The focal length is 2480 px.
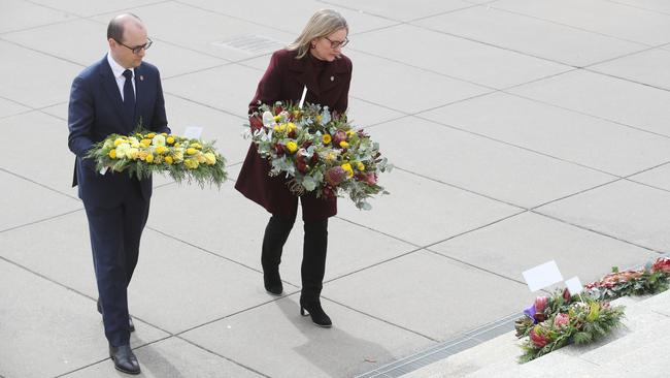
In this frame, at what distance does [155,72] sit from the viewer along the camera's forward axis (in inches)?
519

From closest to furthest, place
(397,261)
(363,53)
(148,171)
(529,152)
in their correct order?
(148,171), (397,261), (529,152), (363,53)

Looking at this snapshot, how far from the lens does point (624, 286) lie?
14352 mm

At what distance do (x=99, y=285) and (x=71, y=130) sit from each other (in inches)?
37.1

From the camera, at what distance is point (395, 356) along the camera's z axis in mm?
14062

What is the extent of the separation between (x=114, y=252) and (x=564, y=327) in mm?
2392

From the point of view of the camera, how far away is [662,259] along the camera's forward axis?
1466cm

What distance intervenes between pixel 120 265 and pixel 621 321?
105 inches

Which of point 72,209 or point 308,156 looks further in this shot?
point 72,209

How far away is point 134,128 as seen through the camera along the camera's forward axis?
1306 centimetres

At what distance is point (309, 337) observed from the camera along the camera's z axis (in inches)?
566

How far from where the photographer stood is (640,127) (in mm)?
22031

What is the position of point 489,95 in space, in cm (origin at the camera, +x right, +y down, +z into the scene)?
(144, -87, 2325)

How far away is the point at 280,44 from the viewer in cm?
2542

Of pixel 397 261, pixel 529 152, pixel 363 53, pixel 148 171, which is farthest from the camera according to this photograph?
pixel 363 53

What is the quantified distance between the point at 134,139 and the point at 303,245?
3.12 meters

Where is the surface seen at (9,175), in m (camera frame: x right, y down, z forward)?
(-2.44, -0.10, 18.61)

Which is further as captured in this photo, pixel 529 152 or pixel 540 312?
pixel 529 152

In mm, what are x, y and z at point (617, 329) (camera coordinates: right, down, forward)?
(1475, 734, 12930)

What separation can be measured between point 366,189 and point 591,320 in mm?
1447

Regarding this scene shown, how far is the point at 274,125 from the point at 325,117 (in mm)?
361

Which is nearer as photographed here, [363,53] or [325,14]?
[325,14]

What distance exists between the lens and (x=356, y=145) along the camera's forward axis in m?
13.4
